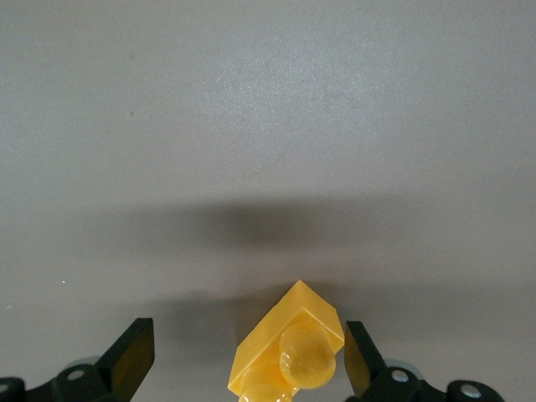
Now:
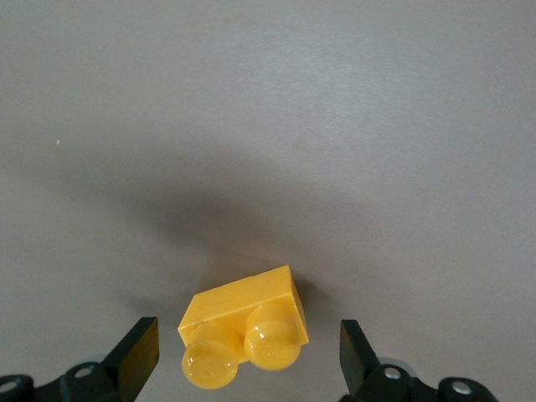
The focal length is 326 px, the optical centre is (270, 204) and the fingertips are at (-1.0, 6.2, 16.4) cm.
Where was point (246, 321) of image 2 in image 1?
[279, 352]
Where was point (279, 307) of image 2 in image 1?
[299, 325]
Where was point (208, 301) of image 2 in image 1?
[246, 349]
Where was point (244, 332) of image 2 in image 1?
[281, 362]
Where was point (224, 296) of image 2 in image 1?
[256, 337]
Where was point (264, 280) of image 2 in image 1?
[283, 305]
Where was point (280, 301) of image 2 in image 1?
[297, 319]
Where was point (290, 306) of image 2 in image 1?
[308, 318]
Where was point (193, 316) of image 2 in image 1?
[237, 369]
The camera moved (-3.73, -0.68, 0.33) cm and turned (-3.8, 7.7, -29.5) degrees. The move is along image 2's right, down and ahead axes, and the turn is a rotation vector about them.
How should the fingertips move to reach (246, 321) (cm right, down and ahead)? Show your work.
Same point in image 1: (279, 352)
Lens distortion: small
With the camera's turn undone = (279, 352) rotated by (3.8, -7.7, 29.5) degrees = (169, 305)
Disparity in x = 169 - 246 = -77 px
Pixels from centre = 169 - 270 = -101 px
Depth = (focal length * move right - pixels from centre * move ahead) / disparity = (326 * (-3.73) - (-101) * 0.33) / (-77) = (-1215.98 - (-33.33)) / (-77) = -1182.65 / (-77) = 15.4 cm
Right of the camera = (x - centre x) * depth / focal length = (246 - 270) * 15.4 / 326 = -1.1 cm
Down from the camera = (y - centre y) * depth / focal length = (321 - 204) * 15.4 / 326 = 5.5 cm
Offset = (right, down, depth) - fingertips = (-1.1, 5.5, 15.4) - (-1.0, 6.2, 16.4) = (-0.1, -0.7, -1.0) cm
Is that point where the fingertips would close? yes
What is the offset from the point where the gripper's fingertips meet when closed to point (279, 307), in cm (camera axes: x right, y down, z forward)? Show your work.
Same point in image 1: (299, 325)
Lens distortion: small
With the camera's turn undone = (299, 325) rotated by (3.8, -7.7, 29.5) degrees = (200, 290)
Disparity in x = 200 - 279 = -79 px
Pixels from centre = 200 - 270 = -70 px
Depth = (focal length * move right - pixels from centre * move ahead) / disparity = (326 * (-3.73) - (-70) * 0.33) / (-79) = (-1215.98 - (-23.1)) / (-79) = -1192.88 / (-79) = 15.1 cm
Right of the camera = (x - centre x) * depth / focal length = (279 - 270) * 15.1 / 326 = 0.4 cm
Down from the camera = (y - centre y) * depth / focal length = (307 - 204) * 15.1 / 326 = 4.8 cm
Offset = (right, down, depth) - fingertips = (0.4, 4.8, 15.1) - (-1.0, 6.2, 16.4) = (1.4, -1.4, -1.3) cm
Is that point where the fingertips would close? maybe
